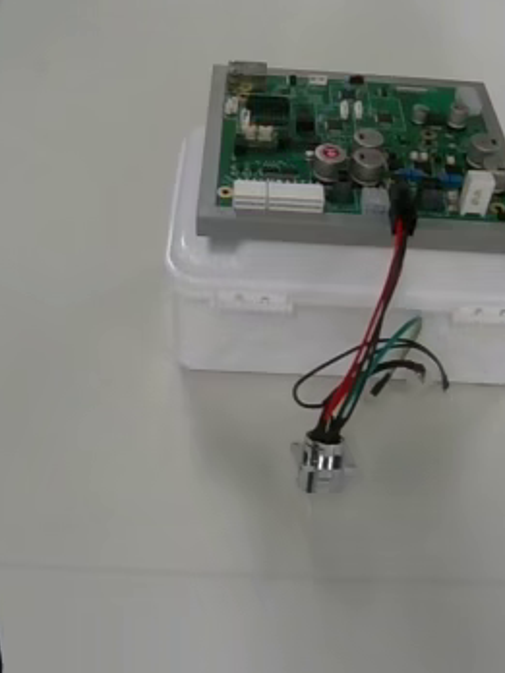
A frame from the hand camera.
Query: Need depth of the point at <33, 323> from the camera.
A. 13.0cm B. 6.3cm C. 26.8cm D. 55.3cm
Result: D. 55.3cm
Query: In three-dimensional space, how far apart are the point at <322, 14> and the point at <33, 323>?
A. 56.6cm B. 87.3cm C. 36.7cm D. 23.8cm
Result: A. 56.6cm
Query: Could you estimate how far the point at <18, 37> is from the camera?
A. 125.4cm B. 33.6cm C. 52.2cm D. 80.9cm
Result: D. 80.9cm
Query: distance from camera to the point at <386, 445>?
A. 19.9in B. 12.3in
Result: A. 19.9in
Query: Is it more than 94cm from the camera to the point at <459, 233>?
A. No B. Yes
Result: A. No
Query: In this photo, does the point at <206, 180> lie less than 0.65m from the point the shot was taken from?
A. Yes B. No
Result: A. Yes
